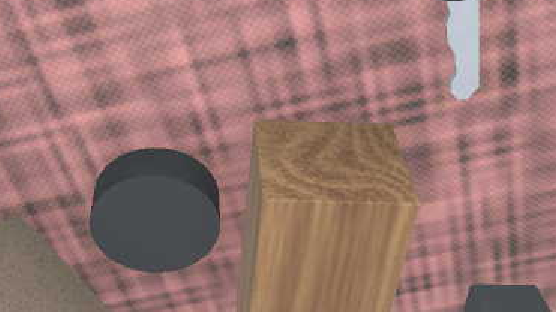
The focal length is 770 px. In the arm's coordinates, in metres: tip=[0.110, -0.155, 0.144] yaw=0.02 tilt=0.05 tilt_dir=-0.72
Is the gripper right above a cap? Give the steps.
Cap: pixel (155, 210)
Where the gripper would land: (158, 11)
Offset right in the image ≈ -0.002 m
Offset up in the image ≈ -0.053 m
Image right, in the arm's axes = (cos(yaw), sin(yaw)) = (cos(0.02), sin(0.02)) = (1.000, 0.020)
Image up, in the arm's axes = (-sin(yaw), cos(yaw)) = (-0.020, 1.000)
Move = offset right * image right + offset up * image up = -0.002 * (1.000, 0.020) + (-0.053) * (-0.020, 1.000) = (-0.001, -0.053) m
Goal = tip + move = (0.110, -0.155) + (-0.001, -0.053) = (0.109, -0.208) m
Length of the move = sqrt((-0.001)^2 + (-0.053)^2) = 0.053 m
Lined up (within 0.02 m)? 0.053 >= 0.02, so no
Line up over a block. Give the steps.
Block: pixel (321, 252)
Where the gripper would land: (158, 11)
Offset right in the image ≈ 0.040 m
Offset up in the image ≈ -0.049 m
Image right, in the arm's axes = (cos(yaw), sin(yaw)) = (cos(0.02), sin(0.02)) = (1.000, 0.020)
Image up, in the arm's axes = (-sin(yaw), cos(yaw)) = (-0.020, 1.000)
Move = offset right * image right + offset up * image up = 0.040 * (1.000, 0.020) + (-0.049) * (-0.020, 1.000) = (0.041, -0.048) m
Goal = tip + move = (0.110, -0.155) + (0.041, -0.048) = (0.151, -0.203) m
Length of the move = sqrt(0.041^2 + (-0.048)^2) = 0.063 m
Lined up before the move (within 0.02 m)? 0.063 >= 0.02, so no
